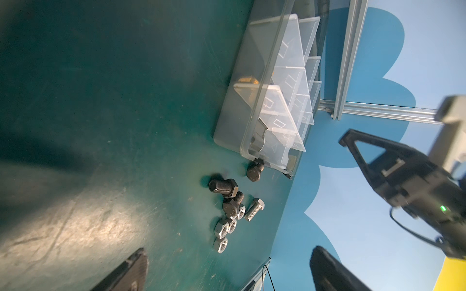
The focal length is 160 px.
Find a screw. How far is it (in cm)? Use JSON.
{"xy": [258, 203], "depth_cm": 34.7}
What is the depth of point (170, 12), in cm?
11.3
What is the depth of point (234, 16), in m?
0.162
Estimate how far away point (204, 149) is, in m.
0.181
